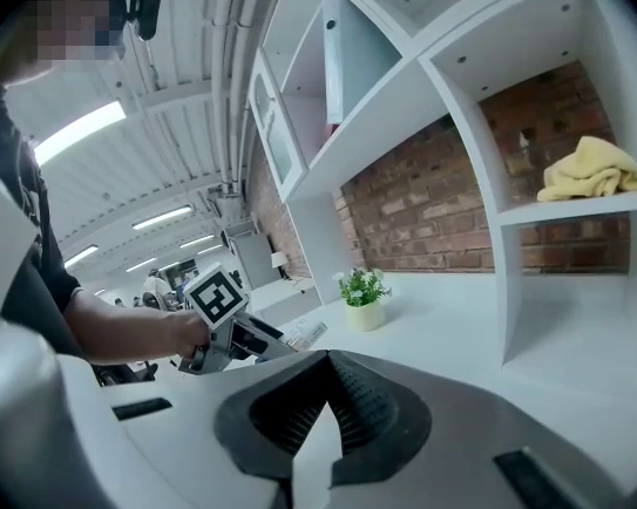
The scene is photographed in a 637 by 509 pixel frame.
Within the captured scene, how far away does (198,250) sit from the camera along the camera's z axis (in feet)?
12.541

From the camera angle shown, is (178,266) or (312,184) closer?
(312,184)

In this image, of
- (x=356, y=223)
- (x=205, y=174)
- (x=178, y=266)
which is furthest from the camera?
(x=178, y=266)

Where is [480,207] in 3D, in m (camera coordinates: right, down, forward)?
(0.444, -0.140, 0.376)

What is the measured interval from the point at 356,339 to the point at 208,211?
15.180 feet

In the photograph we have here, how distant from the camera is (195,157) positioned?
2.269 m

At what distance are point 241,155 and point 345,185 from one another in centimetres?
194.7

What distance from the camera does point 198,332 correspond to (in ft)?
0.697

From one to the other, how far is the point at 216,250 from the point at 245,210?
119.6 cm

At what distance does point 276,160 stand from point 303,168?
289 millimetres

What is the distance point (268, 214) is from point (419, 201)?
223.8 centimetres

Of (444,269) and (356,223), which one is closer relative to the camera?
(444,269)

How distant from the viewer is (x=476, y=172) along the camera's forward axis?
16.5cm

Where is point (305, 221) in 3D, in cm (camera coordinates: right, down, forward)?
(-6.0, -15.5, 81.3)

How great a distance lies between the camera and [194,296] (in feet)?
0.673

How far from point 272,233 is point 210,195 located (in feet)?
6.810

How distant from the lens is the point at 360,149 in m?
0.464

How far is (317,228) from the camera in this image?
833 millimetres

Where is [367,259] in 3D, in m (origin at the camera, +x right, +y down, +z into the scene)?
(0.258, 0.026, 0.904)

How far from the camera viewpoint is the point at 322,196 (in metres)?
0.856

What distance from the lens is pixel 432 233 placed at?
541 millimetres

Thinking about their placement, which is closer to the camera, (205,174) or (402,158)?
(402,158)

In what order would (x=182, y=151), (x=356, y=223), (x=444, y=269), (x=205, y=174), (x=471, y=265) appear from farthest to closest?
1. (x=205, y=174)
2. (x=182, y=151)
3. (x=356, y=223)
4. (x=444, y=269)
5. (x=471, y=265)
